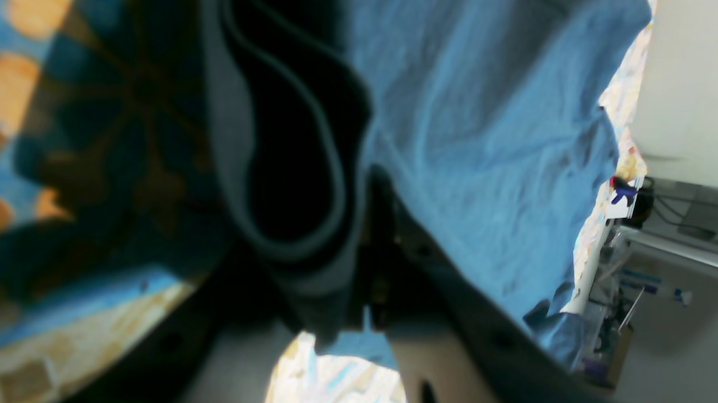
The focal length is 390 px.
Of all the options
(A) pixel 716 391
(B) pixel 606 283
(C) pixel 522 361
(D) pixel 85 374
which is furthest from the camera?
(A) pixel 716 391

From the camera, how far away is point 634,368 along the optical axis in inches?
73.99

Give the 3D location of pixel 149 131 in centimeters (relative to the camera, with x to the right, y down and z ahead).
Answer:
(-4.5, -1.5, 8.4)

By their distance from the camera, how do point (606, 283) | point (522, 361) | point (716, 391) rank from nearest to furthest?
1. point (522, 361)
2. point (606, 283)
3. point (716, 391)

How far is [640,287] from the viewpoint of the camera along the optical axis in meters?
1.904

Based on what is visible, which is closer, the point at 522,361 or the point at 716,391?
the point at 522,361

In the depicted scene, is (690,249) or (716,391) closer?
(690,249)

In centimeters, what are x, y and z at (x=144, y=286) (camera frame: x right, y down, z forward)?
(-5.0, 2.0, 9.0)

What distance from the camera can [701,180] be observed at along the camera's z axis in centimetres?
92.6

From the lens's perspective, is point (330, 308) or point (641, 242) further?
point (641, 242)

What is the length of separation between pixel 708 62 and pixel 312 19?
0.862 m

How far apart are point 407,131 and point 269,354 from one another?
9.7cm

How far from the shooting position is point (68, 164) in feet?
0.240

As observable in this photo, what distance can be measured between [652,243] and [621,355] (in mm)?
717

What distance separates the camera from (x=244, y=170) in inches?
3.59

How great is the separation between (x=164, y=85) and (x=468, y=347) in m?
0.080

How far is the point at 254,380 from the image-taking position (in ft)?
0.267

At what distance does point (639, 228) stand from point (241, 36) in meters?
1.832

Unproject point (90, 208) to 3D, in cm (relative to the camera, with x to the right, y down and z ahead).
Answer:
(-5.5, 0.1, 7.7)

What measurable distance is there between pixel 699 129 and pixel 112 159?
1.046 m

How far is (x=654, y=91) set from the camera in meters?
0.780

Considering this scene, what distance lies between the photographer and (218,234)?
95mm

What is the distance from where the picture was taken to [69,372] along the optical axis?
81mm
